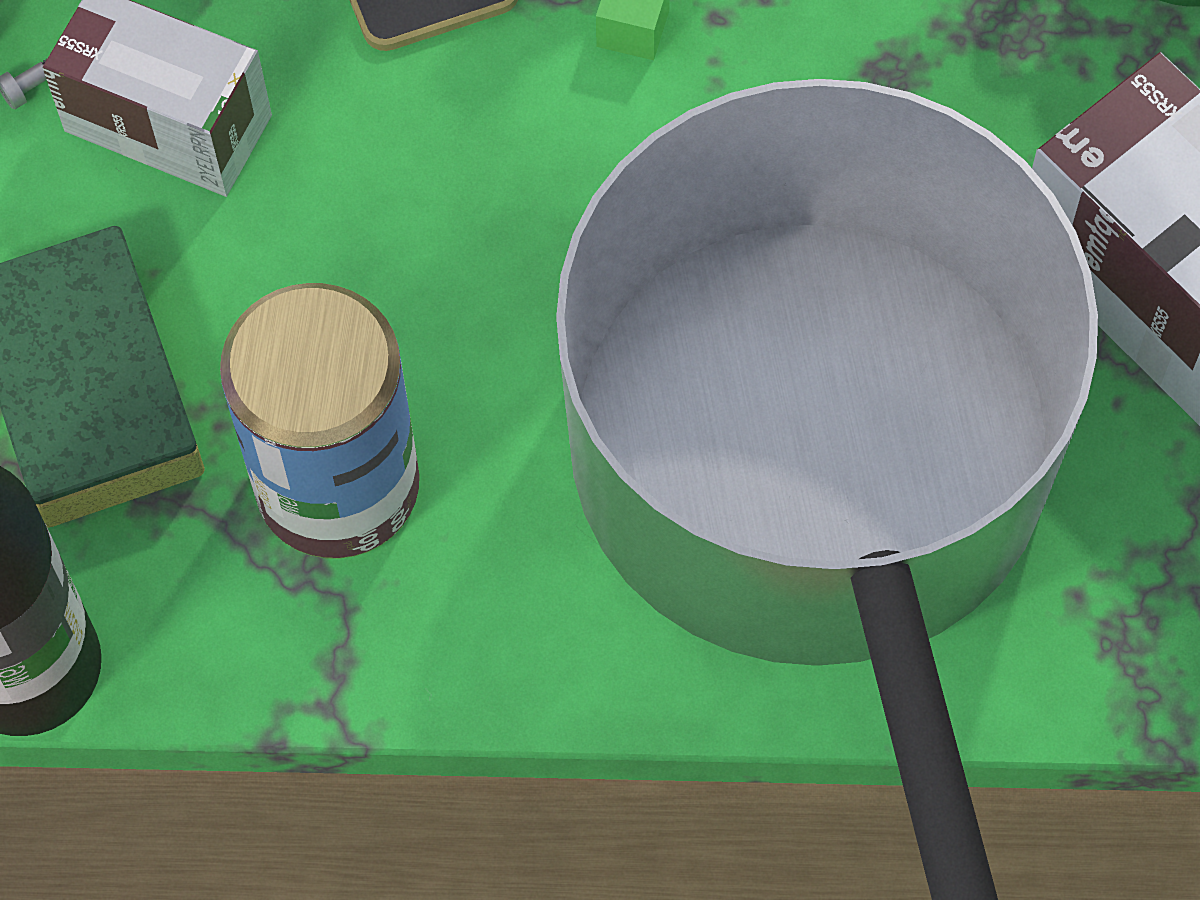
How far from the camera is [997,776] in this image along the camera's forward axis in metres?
1.221

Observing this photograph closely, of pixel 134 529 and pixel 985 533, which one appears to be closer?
pixel 985 533

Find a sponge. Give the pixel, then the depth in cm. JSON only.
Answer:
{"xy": [88, 380], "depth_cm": 124.2}

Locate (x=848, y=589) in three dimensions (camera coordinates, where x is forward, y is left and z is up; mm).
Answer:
(1141, -91, -51)

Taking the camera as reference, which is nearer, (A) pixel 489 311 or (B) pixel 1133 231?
(B) pixel 1133 231

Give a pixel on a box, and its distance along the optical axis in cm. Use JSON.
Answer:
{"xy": [159, 91], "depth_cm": 126.4}

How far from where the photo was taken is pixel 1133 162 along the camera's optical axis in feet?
3.998

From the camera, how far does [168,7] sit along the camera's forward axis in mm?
1344

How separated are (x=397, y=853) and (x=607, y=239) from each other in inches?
30.13

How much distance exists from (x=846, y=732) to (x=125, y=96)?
15.16 inches

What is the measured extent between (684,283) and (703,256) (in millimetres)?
15

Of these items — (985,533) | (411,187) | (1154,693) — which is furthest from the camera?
(411,187)

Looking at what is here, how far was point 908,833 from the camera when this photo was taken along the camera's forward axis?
6.218 ft

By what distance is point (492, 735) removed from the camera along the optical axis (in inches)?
47.88

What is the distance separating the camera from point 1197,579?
4.063 feet

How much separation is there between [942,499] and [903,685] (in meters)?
0.170

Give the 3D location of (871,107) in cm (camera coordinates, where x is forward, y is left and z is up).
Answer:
(120.5, -10.4, 13.2)

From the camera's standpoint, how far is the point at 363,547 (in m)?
1.236

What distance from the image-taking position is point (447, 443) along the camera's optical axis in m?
1.264
